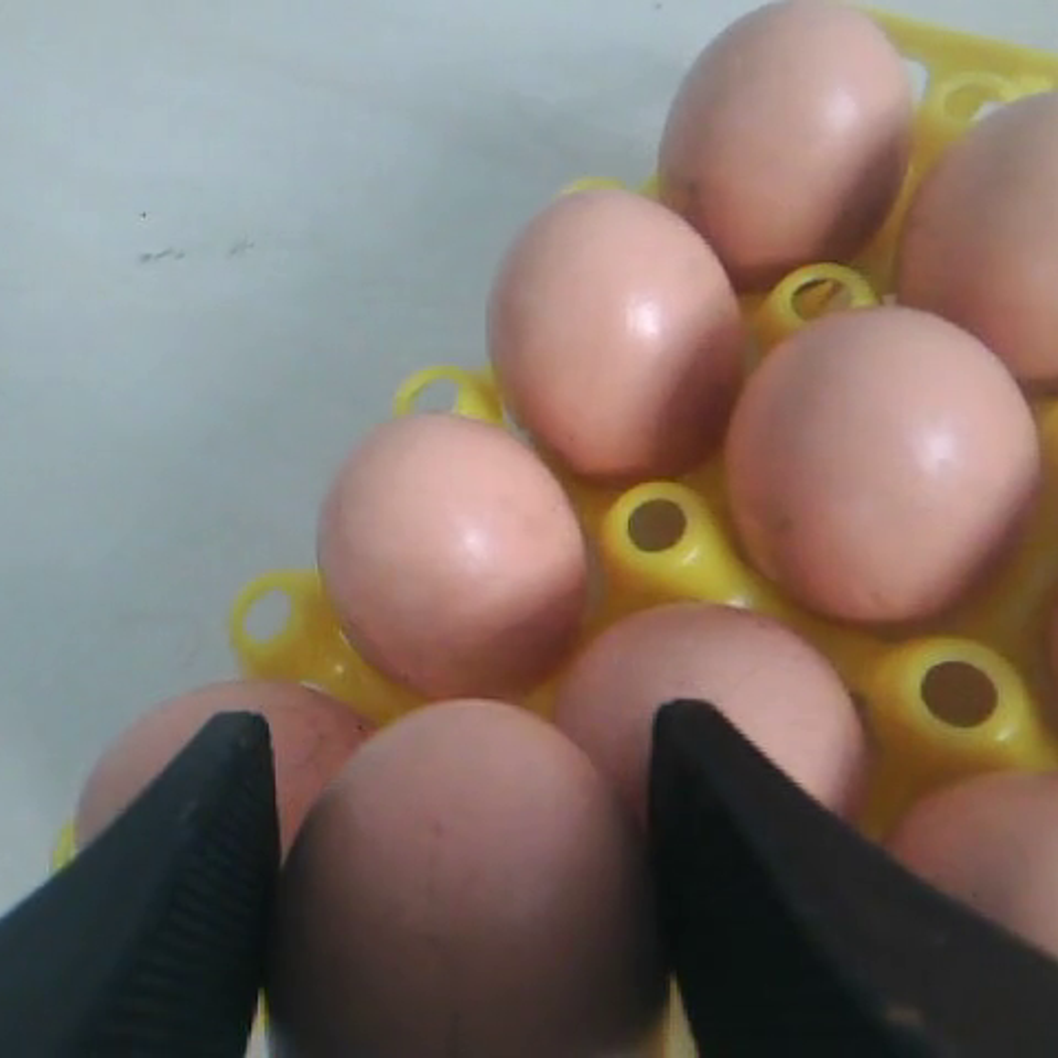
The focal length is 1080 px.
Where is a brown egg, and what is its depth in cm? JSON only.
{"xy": [466, 904], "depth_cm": 10.0}
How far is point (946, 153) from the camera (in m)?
0.167
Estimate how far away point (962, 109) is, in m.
0.194
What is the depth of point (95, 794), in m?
0.156
